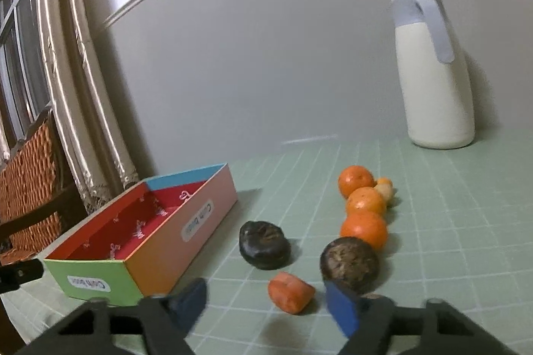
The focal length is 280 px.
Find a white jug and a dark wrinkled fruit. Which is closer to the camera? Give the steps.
White jug: pixel (433, 73), depth ≈ 34.5 cm
Dark wrinkled fruit: pixel (264, 247), depth ≈ 25.3 cm
Compare the depths: 25.3 < 34.5
Closer to the camera: dark wrinkled fruit
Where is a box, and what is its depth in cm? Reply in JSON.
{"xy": [146, 263], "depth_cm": 23.4}
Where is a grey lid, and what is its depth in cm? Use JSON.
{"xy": [412, 7], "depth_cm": 31.1}
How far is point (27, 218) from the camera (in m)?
0.654
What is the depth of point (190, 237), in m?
0.304
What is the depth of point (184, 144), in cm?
77.4
